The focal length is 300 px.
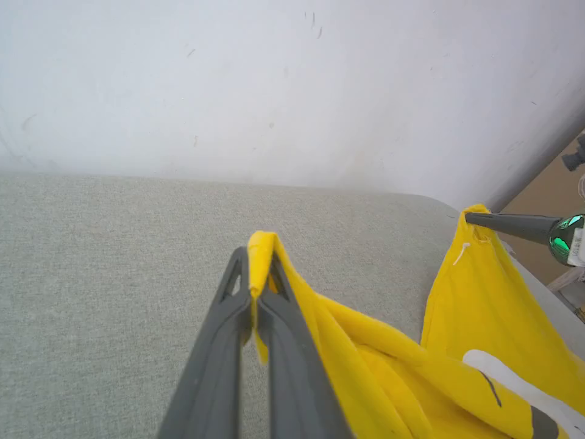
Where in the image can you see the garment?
[473, 341]

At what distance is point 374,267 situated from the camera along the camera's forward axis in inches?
13.92

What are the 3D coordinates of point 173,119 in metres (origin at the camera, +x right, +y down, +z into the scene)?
(-0.185, -0.154, 0.446)

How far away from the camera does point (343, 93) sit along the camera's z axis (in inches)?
21.06

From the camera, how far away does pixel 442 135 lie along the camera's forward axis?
726 mm

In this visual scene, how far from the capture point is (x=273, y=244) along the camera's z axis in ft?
0.320

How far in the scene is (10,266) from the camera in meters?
0.202

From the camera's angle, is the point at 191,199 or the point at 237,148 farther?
the point at 237,148

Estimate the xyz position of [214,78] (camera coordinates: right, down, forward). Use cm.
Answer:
(-11.6, -20.7, 42.7)

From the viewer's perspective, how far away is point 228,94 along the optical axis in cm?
45.2

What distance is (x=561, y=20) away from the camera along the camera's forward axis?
617mm

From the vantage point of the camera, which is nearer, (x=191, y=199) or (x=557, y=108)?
(x=191, y=199)

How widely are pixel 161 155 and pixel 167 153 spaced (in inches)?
0.46

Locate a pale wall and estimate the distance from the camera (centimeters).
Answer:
[242,78], 44.4 centimeters

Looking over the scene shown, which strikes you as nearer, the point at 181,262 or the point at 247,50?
the point at 181,262

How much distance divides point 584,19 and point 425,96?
0.402 m

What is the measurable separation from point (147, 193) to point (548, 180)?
1091mm

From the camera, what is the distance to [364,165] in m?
0.693

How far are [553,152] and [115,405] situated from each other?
1283mm
